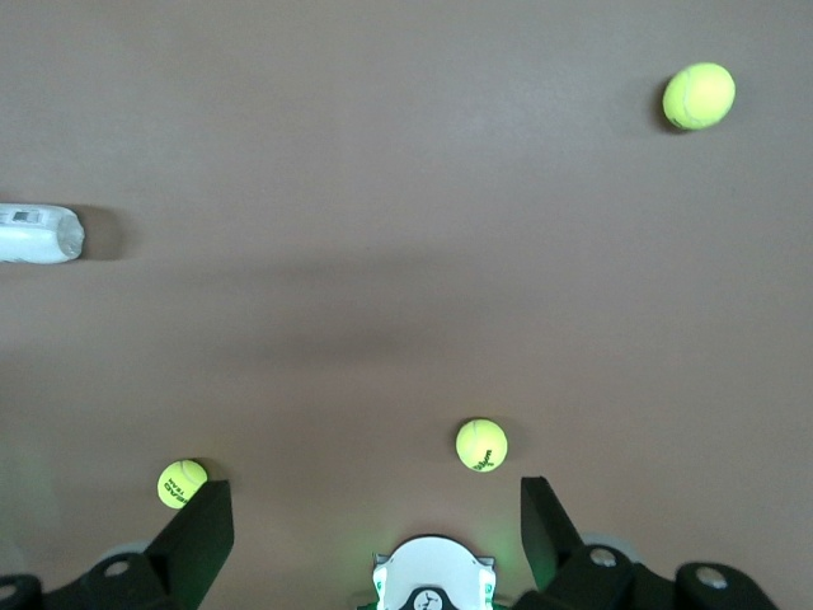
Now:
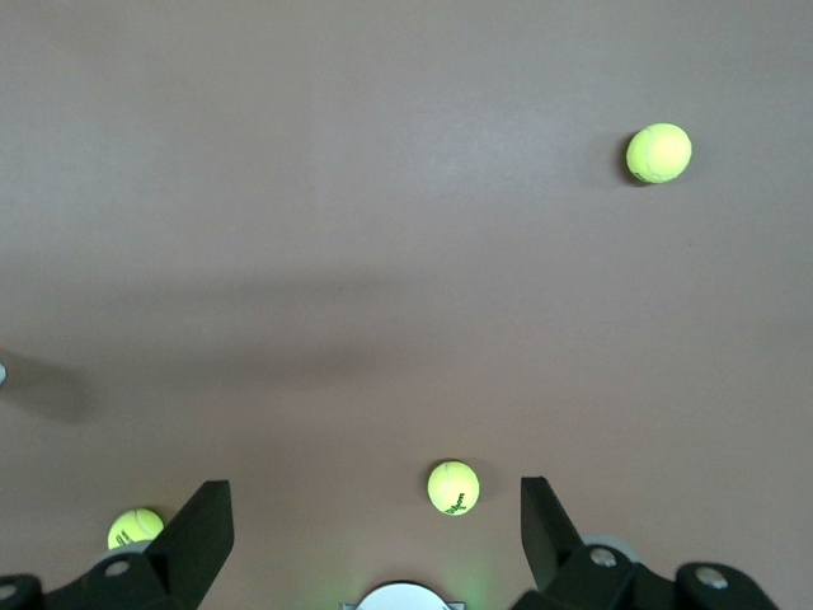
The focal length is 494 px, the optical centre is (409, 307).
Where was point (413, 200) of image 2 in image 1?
[438, 156]
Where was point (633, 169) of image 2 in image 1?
[670, 115]
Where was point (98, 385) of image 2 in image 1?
[142, 344]
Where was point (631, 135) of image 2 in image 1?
[668, 78]
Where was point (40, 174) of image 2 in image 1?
[80, 142]
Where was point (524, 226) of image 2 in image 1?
[552, 180]
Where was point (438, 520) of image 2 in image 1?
[467, 476]
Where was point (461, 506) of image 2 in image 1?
[489, 462]
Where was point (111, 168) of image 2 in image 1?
[145, 134]
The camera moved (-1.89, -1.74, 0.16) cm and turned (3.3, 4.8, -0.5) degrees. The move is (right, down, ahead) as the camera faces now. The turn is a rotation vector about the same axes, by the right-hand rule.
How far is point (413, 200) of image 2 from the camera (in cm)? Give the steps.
Same point in image 1: (438, 156)
Lens distortion: small
Without the rotation = (438, 156) rotated by (-3.3, -4.8, 0.5) degrees = (398, 187)
Disparity in x = 398 − 413 = -15 px
Pixels from centre = 398 − 409 = -11 px
Depth = (focal length × move right − pixels from centre × move ahead) / disparity = (494 × (-1.89) − (-11) × 0.16) / (-15) = (-933.66 − (-1.76)) / (-15) = -931.9 / (-15) = 62.1 cm
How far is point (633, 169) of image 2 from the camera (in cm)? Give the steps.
Same point in image 1: (670, 115)
Lens distortion: small
Without the rotation = (670, 115) rotated by (-3.3, -4.8, 0.5) degrees = (616, 156)
Disparity in x = 616 − 633 = -17 px
Pixels from centre = 616 − 409 = 207 px
Depth = (focal length × move right − pixels from centre × move ahead) / disparity = (494 × (-1.89) − 207 × 0.16) / (-17) = (-933.66 − 33.12) / (-17) = -966.78 / (-17) = 56.9 cm
